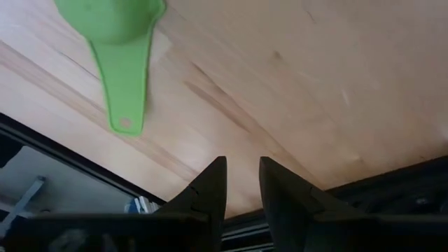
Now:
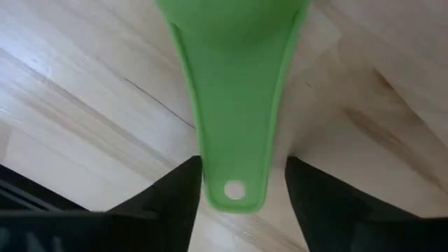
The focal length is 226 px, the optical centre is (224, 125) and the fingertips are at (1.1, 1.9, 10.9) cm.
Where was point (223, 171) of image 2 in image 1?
[119, 112]
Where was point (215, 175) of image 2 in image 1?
[114, 114]
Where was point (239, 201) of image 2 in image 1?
[128, 129]
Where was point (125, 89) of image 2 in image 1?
[61, 58]
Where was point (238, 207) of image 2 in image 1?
[128, 132]
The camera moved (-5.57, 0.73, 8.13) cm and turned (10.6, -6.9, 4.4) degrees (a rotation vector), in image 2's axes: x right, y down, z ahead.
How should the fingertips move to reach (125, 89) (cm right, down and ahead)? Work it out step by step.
In image 1: (61, 58)
Lens distortion: small
With the camera's turn undone = (61, 58) rotated by (-10.6, 6.9, -4.4) degrees = (101, 115)
Disparity in y = 115 - 89 = 26 px
Pixels from centre = 115 - 125 = -10 px
Depth = (focal length * move down - pixels from centre * move ahead) / disparity = (226 * 0.73 - (-10) * 8.13) / 26 = (164.98 - (-81.3)) / 26 = 246.28 / 26 = 9.5 cm
Right of the camera = (x - centre x) * depth / focal length = (125 - 224) * 9.5 / 226 = -4.2 cm
Down from the camera = (y - centre y) * depth / focal length = (89 - 125) * 9.5 / 226 = -1.5 cm
From the fingertips = (right, down, depth) - fingertips = (-4.2, -1.5, 9.5) - (1.1, 1.9, 10.9) = (-5.3, -3.4, -1.4) cm
Is that point where the fingertips would close? no
